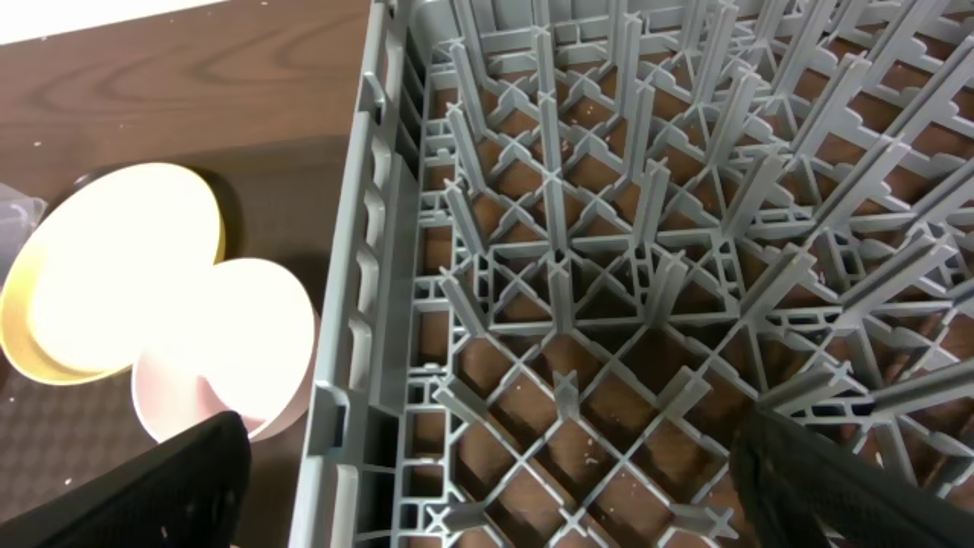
Question: Which half of a mirrored copy of this photo contains the part of the grey rack at (711, 223), right or left?
Answer: Left.

Question: If I pad the canvas so the grey rack at (711, 223) ends up centred, which side needs the extra padding, right or left?
Answer: Right.

Question: Suppose the picture is shown in a mirror. Does the pinkish-white bowl at (229, 352) then appear on the left?
Answer: No.

